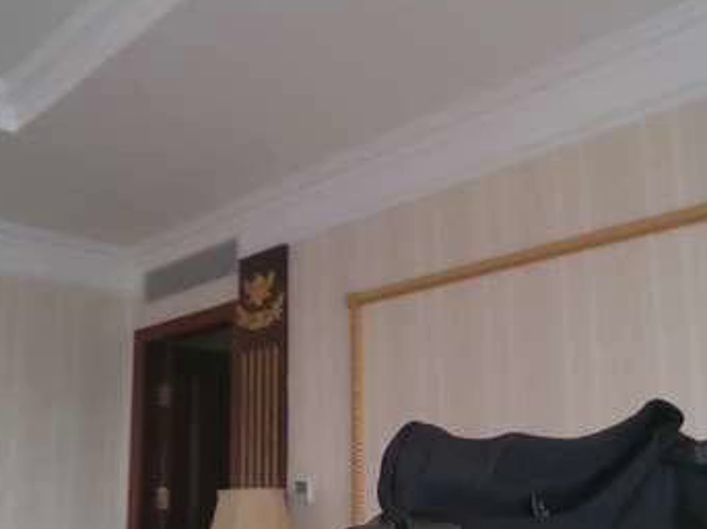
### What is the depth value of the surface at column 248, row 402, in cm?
About 317 cm

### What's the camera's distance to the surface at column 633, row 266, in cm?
About 213 cm

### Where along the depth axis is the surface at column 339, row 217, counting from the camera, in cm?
About 301 cm

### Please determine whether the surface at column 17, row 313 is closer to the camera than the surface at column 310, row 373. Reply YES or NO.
NO

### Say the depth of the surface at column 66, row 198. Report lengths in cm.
About 337 cm

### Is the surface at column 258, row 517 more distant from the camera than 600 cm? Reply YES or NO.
NO

